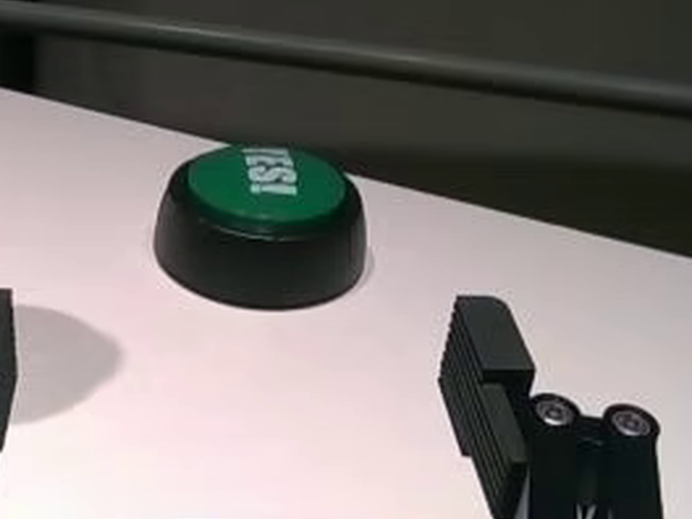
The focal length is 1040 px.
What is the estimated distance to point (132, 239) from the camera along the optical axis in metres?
0.418

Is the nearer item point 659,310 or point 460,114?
point 659,310

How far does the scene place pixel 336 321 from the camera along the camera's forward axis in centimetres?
39.0

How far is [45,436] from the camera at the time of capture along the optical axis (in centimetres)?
31.1

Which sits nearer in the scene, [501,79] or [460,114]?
[501,79]

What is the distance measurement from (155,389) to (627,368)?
0.169 metres

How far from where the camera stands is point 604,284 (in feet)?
1.444

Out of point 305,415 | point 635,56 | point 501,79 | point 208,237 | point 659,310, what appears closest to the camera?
point 305,415

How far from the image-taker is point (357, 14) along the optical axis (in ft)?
2.915

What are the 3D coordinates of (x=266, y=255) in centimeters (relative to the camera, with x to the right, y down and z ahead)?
(-3.0, -0.2, 37.6)

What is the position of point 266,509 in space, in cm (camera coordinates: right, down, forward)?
(-2.4, 7.2, 30.2)

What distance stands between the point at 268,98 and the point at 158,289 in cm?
57.6

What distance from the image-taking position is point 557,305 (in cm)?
42.1

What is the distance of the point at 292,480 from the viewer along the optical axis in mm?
313

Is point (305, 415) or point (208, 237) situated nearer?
point (305, 415)

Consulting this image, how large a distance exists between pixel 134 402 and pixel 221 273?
67 mm

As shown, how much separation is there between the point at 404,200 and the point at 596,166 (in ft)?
1.586

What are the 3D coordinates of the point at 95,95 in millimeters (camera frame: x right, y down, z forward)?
(-241, -158, 969)

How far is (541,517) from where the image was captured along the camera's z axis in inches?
5.53

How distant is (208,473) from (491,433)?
16.9 centimetres

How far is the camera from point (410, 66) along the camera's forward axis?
0.752 m

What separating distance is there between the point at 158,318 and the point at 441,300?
11.1 cm

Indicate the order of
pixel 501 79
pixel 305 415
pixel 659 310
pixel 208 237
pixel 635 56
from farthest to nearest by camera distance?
pixel 635 56
pixel 501 79
pixel 659 310
pixel 208 237
pixel 305 415
